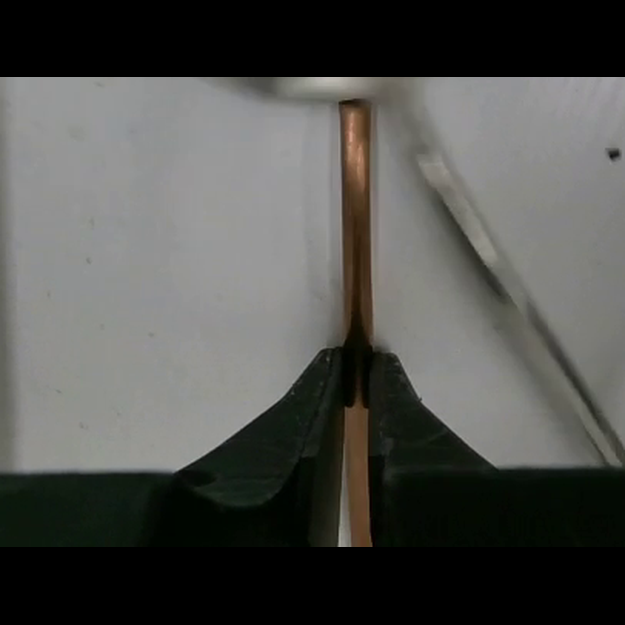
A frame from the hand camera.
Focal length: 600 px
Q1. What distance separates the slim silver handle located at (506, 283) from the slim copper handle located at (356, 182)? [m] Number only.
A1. 0.041

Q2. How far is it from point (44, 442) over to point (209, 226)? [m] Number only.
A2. 0.084

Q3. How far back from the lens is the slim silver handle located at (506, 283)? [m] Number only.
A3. 0.133

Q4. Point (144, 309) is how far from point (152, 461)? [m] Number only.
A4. 0.049

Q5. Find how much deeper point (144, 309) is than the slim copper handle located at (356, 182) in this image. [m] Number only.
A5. 0.024

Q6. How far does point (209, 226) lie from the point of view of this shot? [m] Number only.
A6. 0.135

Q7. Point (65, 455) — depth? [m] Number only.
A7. 0.175

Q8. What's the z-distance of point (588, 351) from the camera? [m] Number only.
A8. 0.139

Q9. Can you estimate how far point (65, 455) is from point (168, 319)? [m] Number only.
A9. 0.057

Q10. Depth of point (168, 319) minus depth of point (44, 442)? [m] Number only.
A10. -0.025

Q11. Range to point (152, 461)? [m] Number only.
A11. 0.173

